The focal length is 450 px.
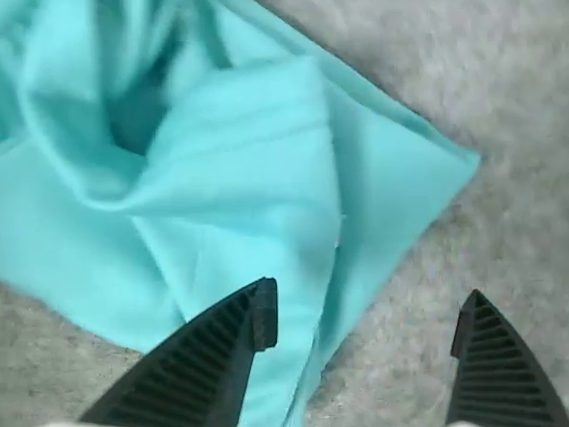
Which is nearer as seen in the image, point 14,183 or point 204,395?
point 204,395

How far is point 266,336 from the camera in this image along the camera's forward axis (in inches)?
4.76

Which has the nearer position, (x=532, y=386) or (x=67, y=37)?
(x=532, y=386)

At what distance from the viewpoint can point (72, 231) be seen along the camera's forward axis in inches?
6.87

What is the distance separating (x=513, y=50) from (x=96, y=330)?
18.8 centimetres

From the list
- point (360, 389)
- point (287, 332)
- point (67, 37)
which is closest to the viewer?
point (67, 37)

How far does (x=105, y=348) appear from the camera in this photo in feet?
0.628

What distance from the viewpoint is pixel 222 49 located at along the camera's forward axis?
0.155 m

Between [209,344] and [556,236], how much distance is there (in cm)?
14.2

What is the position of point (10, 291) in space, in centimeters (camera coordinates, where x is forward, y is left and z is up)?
(18.4, 10.7, -3.1)

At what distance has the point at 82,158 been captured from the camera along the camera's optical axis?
0.158 metres

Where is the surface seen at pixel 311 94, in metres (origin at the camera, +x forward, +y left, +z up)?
(0.141, -0.008, 0.037)

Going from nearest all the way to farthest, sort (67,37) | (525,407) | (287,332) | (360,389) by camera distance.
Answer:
(525,407) → (67,37) → (287,332) → (360,389)

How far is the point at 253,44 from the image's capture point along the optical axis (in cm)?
15.4

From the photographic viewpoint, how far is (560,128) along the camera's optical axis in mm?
160

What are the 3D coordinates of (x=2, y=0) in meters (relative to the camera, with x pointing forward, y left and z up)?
(0.153, 0.092, 0.069)

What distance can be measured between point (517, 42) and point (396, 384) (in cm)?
14.1

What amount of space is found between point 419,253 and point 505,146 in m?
0.050

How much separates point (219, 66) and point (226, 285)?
0.246 feet

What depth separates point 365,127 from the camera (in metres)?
0.160

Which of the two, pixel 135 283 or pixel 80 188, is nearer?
pixel 80 188

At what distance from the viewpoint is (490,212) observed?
0.169m

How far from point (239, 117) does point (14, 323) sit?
0.127 meters
